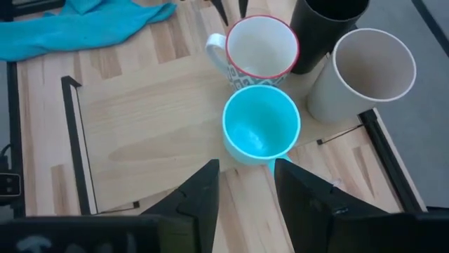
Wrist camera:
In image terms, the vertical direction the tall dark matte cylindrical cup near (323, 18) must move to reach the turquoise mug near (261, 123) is down.
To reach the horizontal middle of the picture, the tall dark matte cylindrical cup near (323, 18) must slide left.
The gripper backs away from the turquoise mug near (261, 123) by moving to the left.
